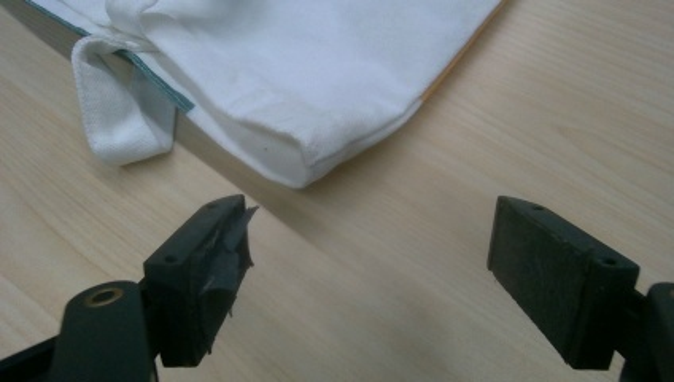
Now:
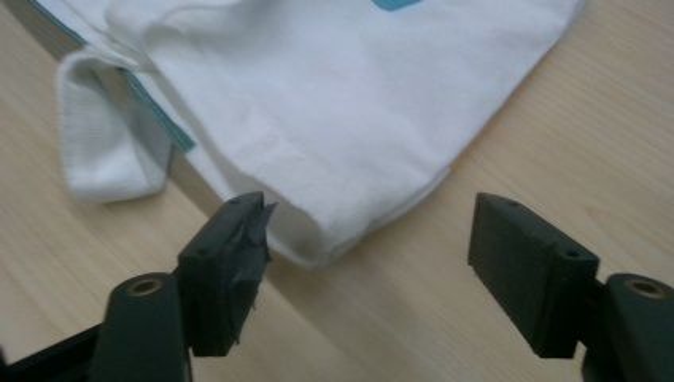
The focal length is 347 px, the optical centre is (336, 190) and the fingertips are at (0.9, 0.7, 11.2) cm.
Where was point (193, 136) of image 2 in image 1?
[191, 98]
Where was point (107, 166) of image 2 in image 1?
[122, 131]
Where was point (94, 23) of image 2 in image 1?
[97, 20]
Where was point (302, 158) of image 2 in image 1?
[286, 102]
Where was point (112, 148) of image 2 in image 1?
[124, 116]
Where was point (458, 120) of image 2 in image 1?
[425, 58]
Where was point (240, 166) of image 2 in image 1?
[234, 113]
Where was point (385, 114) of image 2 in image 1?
[360, 62]
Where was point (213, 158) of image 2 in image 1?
[211, 113]
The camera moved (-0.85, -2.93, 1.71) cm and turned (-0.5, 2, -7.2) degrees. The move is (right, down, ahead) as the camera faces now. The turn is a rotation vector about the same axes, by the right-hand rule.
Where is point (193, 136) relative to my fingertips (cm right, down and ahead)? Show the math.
In image 1: (191, 98)
Lens distortion: small
Without the rotation = (191, 98) rotated by (0.5, -2, 7.2) degrees = (189, 75)
Disparity in y = 75 - 136 = -61 px
Pixels from centre = 75 - 190 = -115 px
Depth = (focal length * move down - pixels from centre * move ahead) / disparity = (347 * (-2.93) - (-115) * 1.71) / (-61) = (-1016.71 - (-196.65)) / (-61) = -820.06 / (-61) = 13.4 cm
Right of the camera = (x - centre x) * depth / focal length = (193 - 336) * 13.4 / 347 = -5.5 cm
Down from the camera = (y - centre y) * depth / focal length = (136 - 190) * 13.4 / 347 = -2.1 cm
Offset = (right, down, depth) - fingertips = (-5.5, -2.1, 13.4) - (0.9, 0.7, 11.2) = (-6.4, -2.8, 2.2) cm
Between the fingers? no
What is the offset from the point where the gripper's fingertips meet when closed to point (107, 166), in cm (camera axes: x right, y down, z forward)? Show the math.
In image 1: (122, 131)
Lens distortion: small
Without the rotation = (122, 131) rotated by (0.5, -2, 7.2) degrees = (114, 99)
Disparity in y = 99 - 166 = -67 px
Pixels from centre = 99 - 190 = -91 px
Depth = (focal length * move down - pixels from centre * move ahead) / disparity = (347 * (-2.93) - (-91) * 1.71) / (-67) = (-1016.71 - (-155.61)) / (-67) = -861.1 / (-67) = 12.9 cm
Right of the camera = (x - centre x) * depth / focal length = (107 - 336) * 12.9 / 347 = -8.5 cm
Down from the camera = (y - centre y) * depth / focal length = (166 - 190) * 12.9 / 347 = -0.9 cm
Offset = (right, down, depth) - fingertips = (-8.5, -0.9, 12.9) - (0.9, 0.7, 11.2) = (-9.4, -1.6, 1.7) cm
Between the fingers? no
